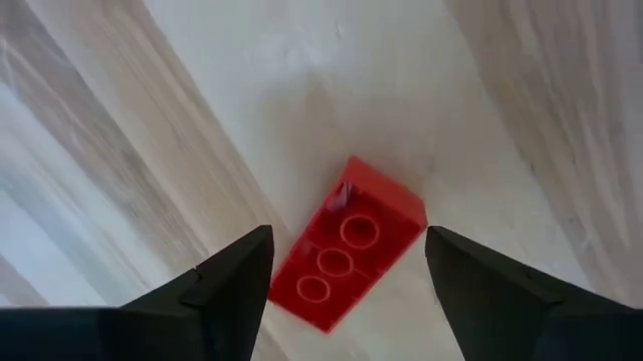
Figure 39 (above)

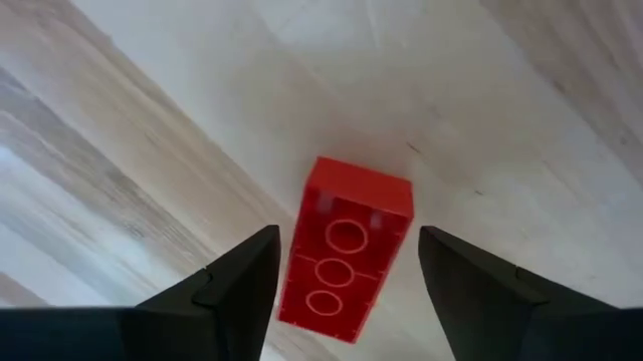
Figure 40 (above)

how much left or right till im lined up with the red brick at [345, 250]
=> Left: 0.004 m
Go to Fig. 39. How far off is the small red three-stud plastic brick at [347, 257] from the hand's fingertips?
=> 0.006 m
